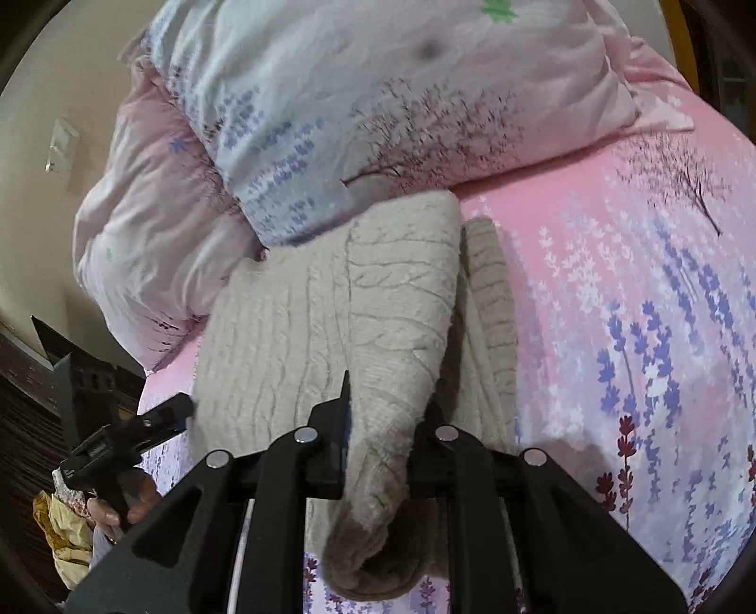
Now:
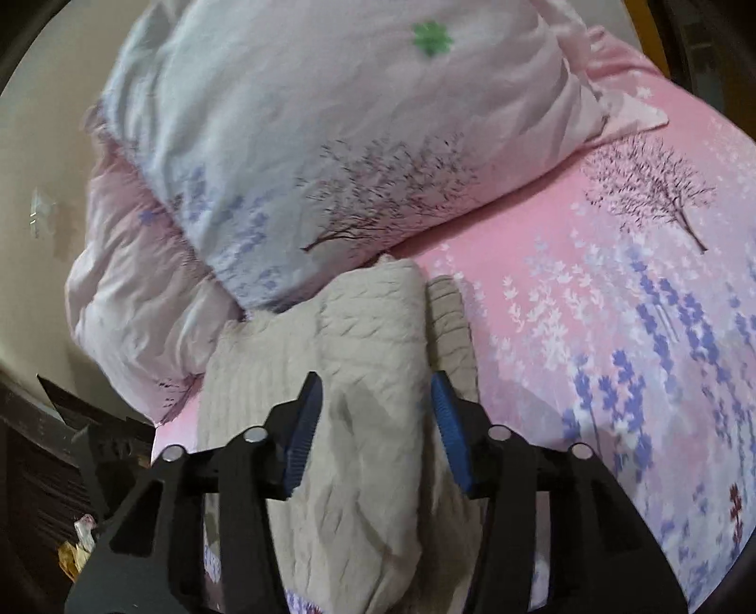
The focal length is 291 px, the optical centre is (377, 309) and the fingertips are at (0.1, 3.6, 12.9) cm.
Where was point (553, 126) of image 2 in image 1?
[593, 107]
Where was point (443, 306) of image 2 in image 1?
[484, 242]
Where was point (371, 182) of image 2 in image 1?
[424, 123]
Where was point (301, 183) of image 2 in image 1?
[356, 114]
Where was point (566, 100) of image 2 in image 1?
[605, 89]
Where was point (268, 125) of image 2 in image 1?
[332, 57]
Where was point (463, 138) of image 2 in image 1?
[515, 98]
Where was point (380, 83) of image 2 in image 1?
[447, 37]
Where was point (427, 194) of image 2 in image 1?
[475, 143]
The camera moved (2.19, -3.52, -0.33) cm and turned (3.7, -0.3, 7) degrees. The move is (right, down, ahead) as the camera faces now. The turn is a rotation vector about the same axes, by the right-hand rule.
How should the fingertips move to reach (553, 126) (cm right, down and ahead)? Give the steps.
Match in image 1: (593, 107)
Lens distortion: too large to triangulate
Depth ≈ 14.2 cm
Right of the camera ≈ 12.1 cm
Down from the camera ≈ -12.5 cm
From the fingertips = (right, down, depth) − fingertips = (12.1, -12.5, 14.2) − (0.1, 3.6, 12.9) = (12.0, -16.1, 1.3) cm
Is that point where the fingertips would close? no
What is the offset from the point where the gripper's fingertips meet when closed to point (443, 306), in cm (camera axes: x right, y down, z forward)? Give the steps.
Match in image 1: (484, 242)
Lens distortion: too large to triangulate
Depth ≈ 15.8 cm
Right of the camera = (x − centre x) × depth / focal length = (443 − 377) × 15.8 / 291 = 3.6 cm
Down from the camera = (y − centre y) × depth / focal length = (306 − 309) × 15.8 / 291 = -0.2 cm
From the fingertips = (right, down, depth) − fingertips = (3.6, -0.2, 15.8) − (0.1, 3.6, 12.9) = (3.5, -3.8, 2.9) cm
Is that point where the fingertips would close? no
